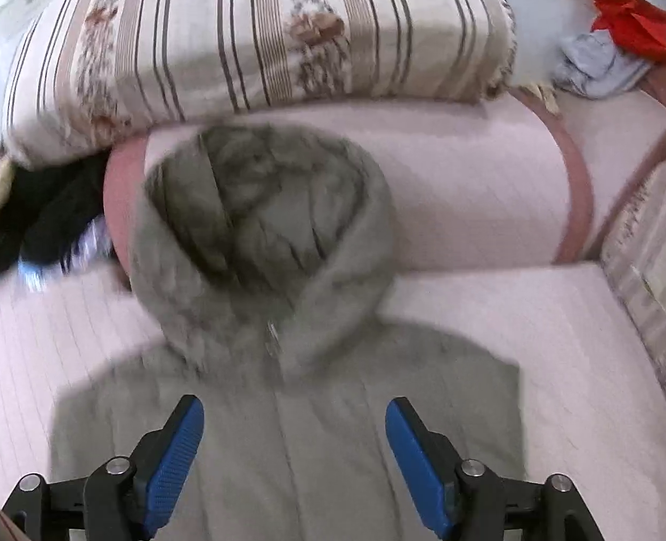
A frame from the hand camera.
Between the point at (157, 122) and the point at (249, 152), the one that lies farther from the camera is the point at (157, 122).
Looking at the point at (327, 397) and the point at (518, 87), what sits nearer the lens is the point at (327, 397).
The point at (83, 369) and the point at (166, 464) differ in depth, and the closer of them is the point at (166, 464).
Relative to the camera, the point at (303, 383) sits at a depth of 0.268m.
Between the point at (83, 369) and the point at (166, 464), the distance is 0.399m.
